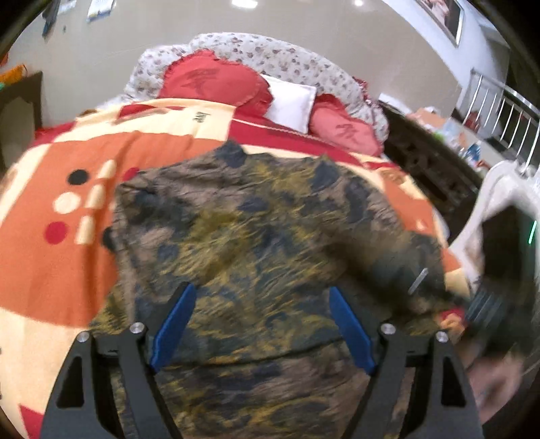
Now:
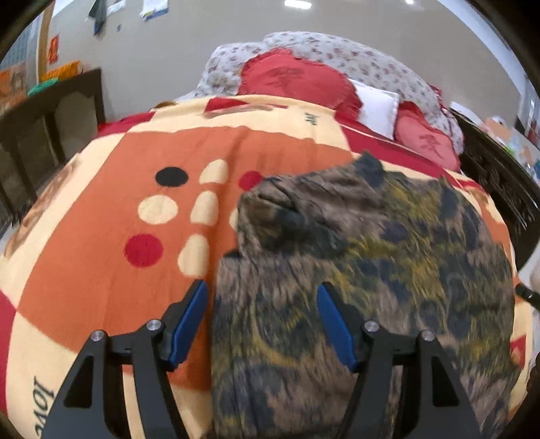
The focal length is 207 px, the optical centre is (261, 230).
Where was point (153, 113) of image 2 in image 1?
[75, 122]
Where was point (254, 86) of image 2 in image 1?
[172, 89]
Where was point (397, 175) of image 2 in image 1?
[263, 156]
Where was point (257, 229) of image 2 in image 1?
[125, 209]
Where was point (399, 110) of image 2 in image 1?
[315, 103]
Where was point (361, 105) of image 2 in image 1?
[272, 99]
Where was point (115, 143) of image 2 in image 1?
[43, 153]
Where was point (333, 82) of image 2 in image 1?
[246, 80]
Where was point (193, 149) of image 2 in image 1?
[96, 153]
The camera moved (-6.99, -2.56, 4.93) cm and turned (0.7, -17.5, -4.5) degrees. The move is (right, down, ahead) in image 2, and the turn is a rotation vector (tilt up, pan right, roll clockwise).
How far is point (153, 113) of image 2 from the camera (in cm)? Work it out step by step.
Match in image 1: (75, 122)
Lens distortion: too large to triangulate
Depth by eye ≈ 29.2 cm
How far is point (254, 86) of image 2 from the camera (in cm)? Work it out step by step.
Match in image 1: (172, 89)
Lens distortion: too large to triangulate
Depth by eye ≈ 56.5 cm
